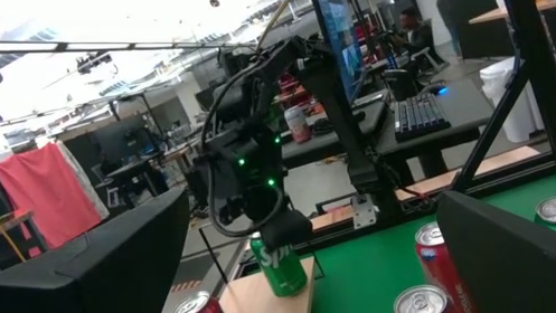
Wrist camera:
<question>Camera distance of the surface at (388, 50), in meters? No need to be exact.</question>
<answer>Roughly 4.1 meters from the viewpoint.</answer>
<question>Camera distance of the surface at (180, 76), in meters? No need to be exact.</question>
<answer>Roughly 5.1 meters from the viewpoint.</answer>
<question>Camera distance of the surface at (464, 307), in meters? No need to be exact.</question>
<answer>Roughly 0.5 meters from the viewpoint.</answer>
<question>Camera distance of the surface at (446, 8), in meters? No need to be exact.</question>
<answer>Roughly 4.3 meters from the viewpoint.</answer>
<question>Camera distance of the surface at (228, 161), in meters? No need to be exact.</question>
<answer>Roughly 0.4 meters from the viewpoint.</answer>
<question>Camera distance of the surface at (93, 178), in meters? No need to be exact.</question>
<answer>Roughly 5.5 meters from the viewpoint.</answer>
